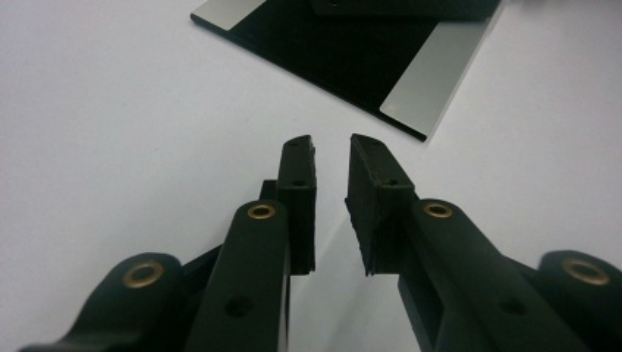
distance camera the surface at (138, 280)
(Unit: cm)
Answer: That's 5.6 cm.
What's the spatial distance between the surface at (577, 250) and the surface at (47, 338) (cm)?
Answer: My estimate is 22.1 cm.
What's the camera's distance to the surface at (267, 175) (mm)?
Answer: Looks like 151 mm.
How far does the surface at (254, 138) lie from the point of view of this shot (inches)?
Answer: I'd estimate 6.3 in.
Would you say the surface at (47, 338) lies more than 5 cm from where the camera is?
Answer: yes
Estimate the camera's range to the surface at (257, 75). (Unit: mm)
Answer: Roughly 181 mm from the viewpoint.
